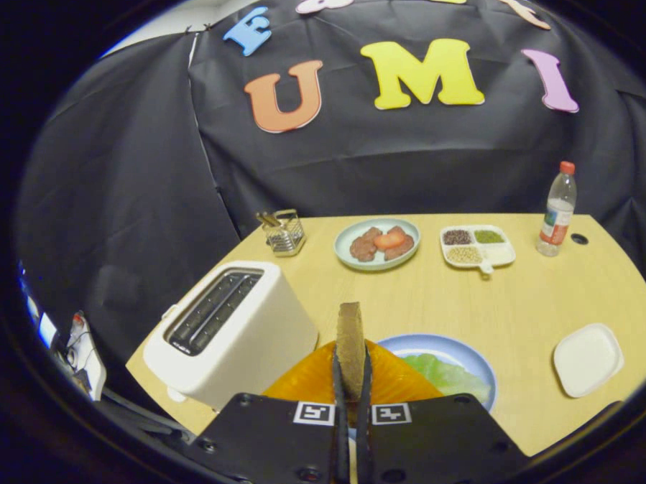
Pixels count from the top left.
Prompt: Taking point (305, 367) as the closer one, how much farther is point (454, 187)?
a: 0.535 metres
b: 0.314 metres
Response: a: 0.535 metres

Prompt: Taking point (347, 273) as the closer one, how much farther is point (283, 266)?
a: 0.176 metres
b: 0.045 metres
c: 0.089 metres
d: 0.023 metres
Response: c: 0.089 metres

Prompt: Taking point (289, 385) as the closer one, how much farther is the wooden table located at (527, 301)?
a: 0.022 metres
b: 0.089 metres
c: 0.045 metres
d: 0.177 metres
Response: d: 0.177 metres

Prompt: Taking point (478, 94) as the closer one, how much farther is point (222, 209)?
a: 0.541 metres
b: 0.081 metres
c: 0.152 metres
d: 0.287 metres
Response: a: 0.541 metres

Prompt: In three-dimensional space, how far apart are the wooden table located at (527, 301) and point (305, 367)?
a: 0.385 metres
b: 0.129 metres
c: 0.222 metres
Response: a: 0.385 metres

